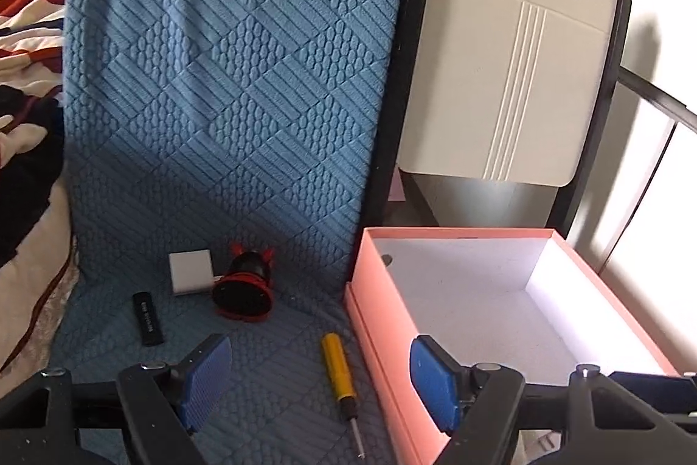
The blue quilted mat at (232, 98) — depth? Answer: Somewhere near 46.6 centimetres.
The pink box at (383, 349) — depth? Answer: Somewhere near 47.1 centimetres.
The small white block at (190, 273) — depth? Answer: Somewhere near 54.9 centimetres.
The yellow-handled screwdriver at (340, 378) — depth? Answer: Somewhere near 47.3 centimetres.
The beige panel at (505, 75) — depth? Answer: Somewhere near 49.7 centimetres.
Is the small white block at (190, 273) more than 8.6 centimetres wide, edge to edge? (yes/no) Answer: No.
